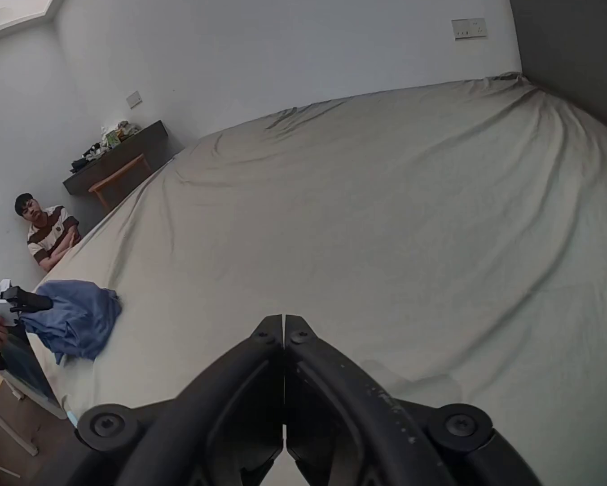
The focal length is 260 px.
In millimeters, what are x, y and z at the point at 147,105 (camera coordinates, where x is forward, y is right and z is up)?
(1462, -1159, 991)

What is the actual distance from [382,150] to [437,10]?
0.900 metres

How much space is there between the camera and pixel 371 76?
1042 mm

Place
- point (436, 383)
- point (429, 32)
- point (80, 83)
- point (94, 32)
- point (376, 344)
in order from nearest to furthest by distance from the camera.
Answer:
point (436, 383) → point (376, 344) → point (429, 32) → point (94, 32) → point (80, 83)

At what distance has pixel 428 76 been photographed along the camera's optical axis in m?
0.957

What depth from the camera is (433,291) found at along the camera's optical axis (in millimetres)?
291

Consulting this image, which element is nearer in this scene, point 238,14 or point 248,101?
point 238,14

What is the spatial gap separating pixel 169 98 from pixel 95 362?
1.690m

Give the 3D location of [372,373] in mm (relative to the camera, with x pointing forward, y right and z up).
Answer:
(247, 74, -141)

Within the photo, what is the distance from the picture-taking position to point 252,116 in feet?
4.479

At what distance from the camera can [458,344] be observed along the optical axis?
23.3cm

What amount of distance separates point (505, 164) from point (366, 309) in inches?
16.48

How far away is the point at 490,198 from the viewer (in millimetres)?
357

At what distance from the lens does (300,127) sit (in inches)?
37.61

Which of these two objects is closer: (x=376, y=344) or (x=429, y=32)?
(x=376, y=344)

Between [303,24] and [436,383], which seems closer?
[436,383]

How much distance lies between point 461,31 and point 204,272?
4.578ft

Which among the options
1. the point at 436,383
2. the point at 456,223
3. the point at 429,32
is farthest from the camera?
the point at 429,32

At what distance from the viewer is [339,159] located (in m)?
0.626

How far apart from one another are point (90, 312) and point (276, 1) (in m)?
1.443

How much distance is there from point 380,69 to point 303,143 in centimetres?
65.8

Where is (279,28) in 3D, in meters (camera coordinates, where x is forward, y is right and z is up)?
(0.964, -0.109, 1.060)

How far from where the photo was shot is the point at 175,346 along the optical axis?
0.338 metres
